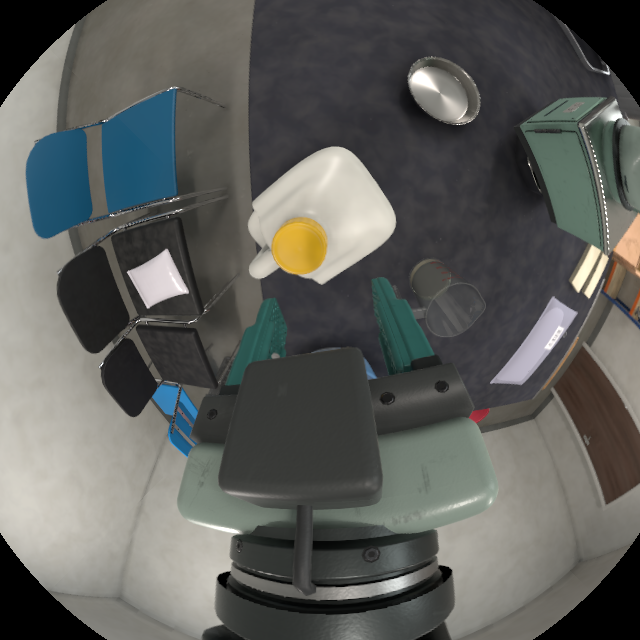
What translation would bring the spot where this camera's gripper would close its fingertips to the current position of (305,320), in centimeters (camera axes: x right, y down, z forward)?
(-4.1, 1.2, 41.9)

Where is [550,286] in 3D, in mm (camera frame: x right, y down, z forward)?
(724, -105, 465)

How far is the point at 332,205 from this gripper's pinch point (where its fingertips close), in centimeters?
10.3

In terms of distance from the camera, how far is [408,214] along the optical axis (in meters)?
0.414

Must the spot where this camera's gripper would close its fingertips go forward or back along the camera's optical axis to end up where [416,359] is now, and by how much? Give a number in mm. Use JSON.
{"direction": "back", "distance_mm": 74}

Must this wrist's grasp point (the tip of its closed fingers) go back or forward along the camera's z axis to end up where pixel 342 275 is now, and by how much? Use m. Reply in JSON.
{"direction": "forward", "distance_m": 0.345}

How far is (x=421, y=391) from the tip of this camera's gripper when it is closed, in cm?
10.3

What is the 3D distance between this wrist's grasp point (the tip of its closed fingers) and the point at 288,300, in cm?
39.7

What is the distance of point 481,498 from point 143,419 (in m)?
3.072

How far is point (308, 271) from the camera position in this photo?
0.194 metres

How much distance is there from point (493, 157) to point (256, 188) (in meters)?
0.513

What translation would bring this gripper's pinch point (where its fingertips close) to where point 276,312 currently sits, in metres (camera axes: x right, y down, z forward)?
(-0.033, 0.005, -0.008)

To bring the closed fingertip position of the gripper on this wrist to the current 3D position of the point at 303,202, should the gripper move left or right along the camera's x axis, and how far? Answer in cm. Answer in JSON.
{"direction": "left", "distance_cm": 2.0}

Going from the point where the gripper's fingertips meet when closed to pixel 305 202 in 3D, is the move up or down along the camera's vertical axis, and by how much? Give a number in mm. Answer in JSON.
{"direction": "up", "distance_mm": 97}

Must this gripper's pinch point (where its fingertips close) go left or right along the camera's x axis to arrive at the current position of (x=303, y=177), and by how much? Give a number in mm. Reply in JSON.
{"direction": "left", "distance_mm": 20}

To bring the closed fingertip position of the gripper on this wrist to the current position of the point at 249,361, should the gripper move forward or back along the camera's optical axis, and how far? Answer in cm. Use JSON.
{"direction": "back", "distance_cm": 5.2}

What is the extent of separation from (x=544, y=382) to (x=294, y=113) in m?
1.435

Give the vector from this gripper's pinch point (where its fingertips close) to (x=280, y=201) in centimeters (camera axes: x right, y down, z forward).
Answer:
(-4.3, -10.4, 4.3)

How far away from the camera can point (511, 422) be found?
2394 millimetres

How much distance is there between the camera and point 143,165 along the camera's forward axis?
1.818 feet
